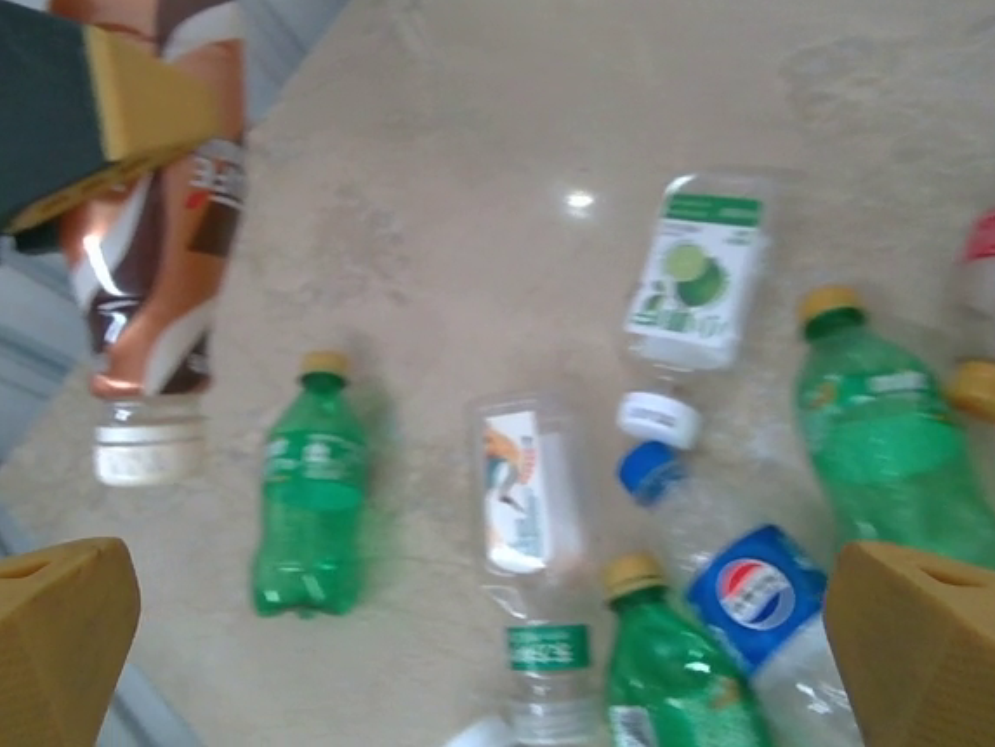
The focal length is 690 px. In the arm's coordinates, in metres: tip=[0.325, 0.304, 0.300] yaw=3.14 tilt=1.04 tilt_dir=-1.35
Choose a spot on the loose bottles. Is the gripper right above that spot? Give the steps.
Loose bottles: at (888, 452)
Spot straight below the gripper: (693, 677)
Offset right in the picture ≈ 0.096 m
Offset up in the picture ≈ 0.082 m
Picture right, in the arm's axes = (cos(yaw), sin(yaw)) = (cos(3.14), sin(3.14)) = (-1.000, 0.002)
Picture up, in the arm's axes = (-sin(yaw), cos(yaw)) = (-0.002, -1.000)
Move = offset right × picture right + offset up × picture up = 0.096 × (-1.000, 0.002) + 0.082 × (-0.002, -1.000) = (-0.096, -0.082) m
New position = tip + move = (0.325, 0.304) + (-0.096, -0.082) = (0.229, 0.222) m
Distance to move = √((-0.096)² + (-0.082)²) = 0.126 m
Lined up (within 0.02 m)? 0.126 ≥ 0.02, so no
